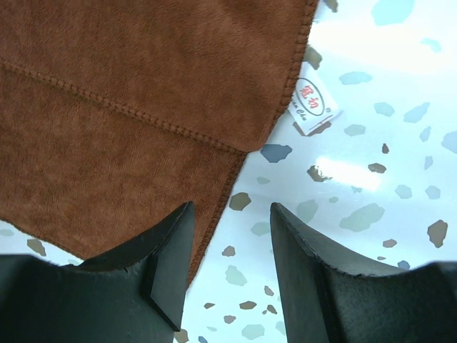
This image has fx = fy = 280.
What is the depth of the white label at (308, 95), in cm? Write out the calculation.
Actual span ≈ 2.3 cm
Opposite edges: (288, 109), (323, 86)
Apparent span = √((323 − 288)² + (109 − 86)²) = 42 px
Distance from the camera = focal length × actual span / apparent span = 280 × 2.3 / 42 = 15.3 cm
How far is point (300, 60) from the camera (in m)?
0.150
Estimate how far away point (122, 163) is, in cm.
19.2
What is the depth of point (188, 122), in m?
0.172
